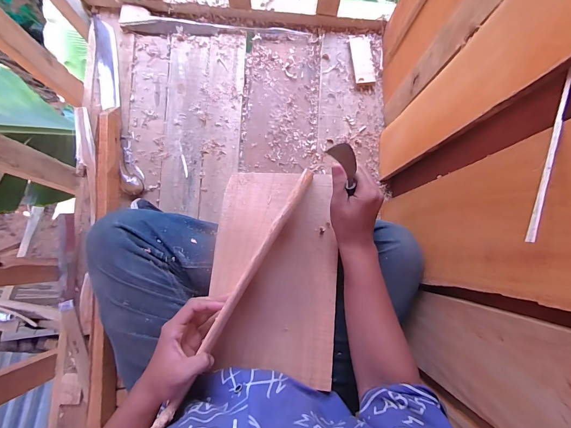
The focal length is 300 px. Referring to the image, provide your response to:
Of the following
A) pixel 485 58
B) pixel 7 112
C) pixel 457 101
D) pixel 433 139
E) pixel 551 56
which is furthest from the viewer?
pixel 7 112

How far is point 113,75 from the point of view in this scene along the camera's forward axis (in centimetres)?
73.2

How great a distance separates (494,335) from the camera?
1.121 ft

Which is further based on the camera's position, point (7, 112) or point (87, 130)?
point (7, 112)

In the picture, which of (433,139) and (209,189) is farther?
(209,189)

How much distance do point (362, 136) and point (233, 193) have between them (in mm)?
373

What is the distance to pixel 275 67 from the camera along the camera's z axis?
2.450 ft

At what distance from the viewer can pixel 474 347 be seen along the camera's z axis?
1.227 feet

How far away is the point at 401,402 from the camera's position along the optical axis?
0.348 m

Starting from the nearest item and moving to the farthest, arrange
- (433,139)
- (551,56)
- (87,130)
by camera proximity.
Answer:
(551,56)
(433,139)
(87,130)

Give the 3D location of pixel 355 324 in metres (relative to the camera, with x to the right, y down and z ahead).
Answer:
(0.101, 0.158, 0.429)

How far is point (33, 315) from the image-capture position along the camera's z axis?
1474mm

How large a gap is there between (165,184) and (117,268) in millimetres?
296

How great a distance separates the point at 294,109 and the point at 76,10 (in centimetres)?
54.2

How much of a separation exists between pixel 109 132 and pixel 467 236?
26.75 inches

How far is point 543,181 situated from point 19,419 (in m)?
0.941

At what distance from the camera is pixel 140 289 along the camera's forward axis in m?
0.451

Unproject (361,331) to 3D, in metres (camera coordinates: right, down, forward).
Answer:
(0.107, 0.167, 0.423)

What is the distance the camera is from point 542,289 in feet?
0.921

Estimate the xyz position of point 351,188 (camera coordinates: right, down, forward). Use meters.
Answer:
(0.090, -0.035, 0.412)

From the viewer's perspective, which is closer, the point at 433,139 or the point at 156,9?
the point at 433,139

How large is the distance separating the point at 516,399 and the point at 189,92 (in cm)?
78.7

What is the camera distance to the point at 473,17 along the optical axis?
1.350 ft
